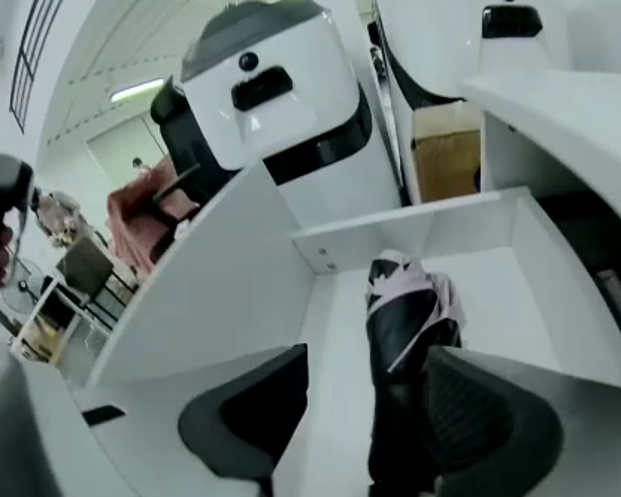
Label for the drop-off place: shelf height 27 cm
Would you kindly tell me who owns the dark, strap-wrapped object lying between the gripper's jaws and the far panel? I'm sorry, but the photo can't tell me who owns that object.
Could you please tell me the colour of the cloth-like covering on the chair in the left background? Pinkish red
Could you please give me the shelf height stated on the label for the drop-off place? The label gives the shelf height as 27 cm.
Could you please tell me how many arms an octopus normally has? An octopus normally has eight arms.
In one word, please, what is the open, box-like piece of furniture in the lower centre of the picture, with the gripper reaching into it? Drawer
In this picture, how far from the camera is pixel (241, 99)? A rough figure will do. 560 mm
Pixel (429, 121) and the umbrella at pixel (405, 327): distance? A rough figure will do. 350 mm
How far back is pixel (239, 54) relative to the umbrella at pixel (405, 327), as seen by the camera? A rough figure will do. 308 mm
